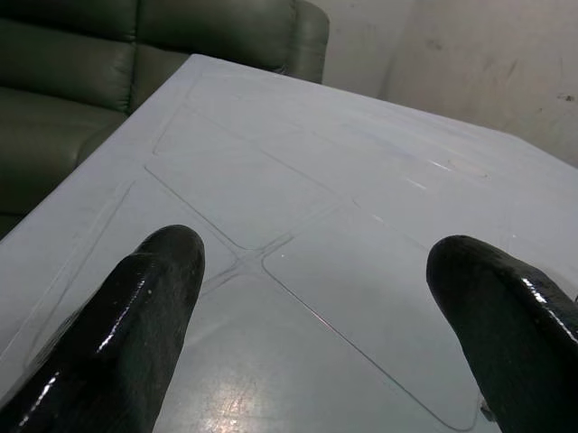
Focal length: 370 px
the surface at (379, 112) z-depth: 26.8 inches.
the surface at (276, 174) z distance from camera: 11.3 inches.
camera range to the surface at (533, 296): 2.7 inches.
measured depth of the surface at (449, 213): 12.3 inches.
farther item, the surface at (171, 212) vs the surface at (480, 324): The surface at (171, 212).
